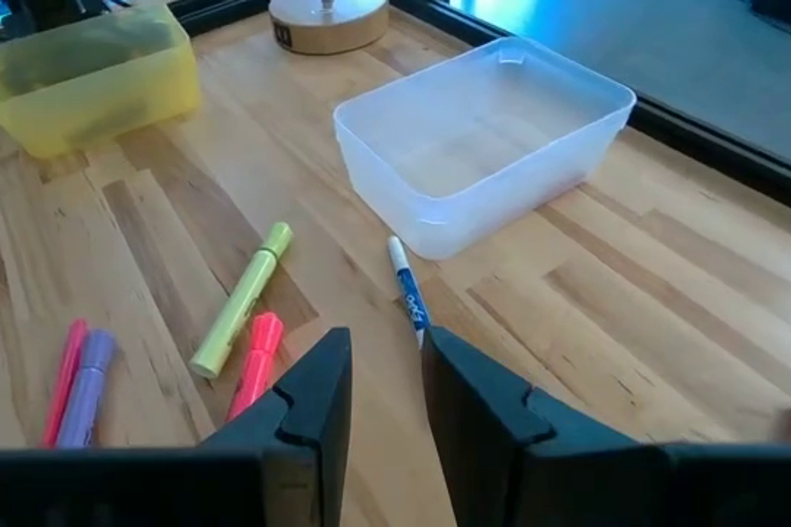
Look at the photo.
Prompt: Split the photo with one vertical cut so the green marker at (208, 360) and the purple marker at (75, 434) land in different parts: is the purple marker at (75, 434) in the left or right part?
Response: left

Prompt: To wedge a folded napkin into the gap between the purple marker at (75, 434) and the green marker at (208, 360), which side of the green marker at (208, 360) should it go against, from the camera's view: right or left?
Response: left

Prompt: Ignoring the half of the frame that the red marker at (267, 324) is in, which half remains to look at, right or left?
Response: right

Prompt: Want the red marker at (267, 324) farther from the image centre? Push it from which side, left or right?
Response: right

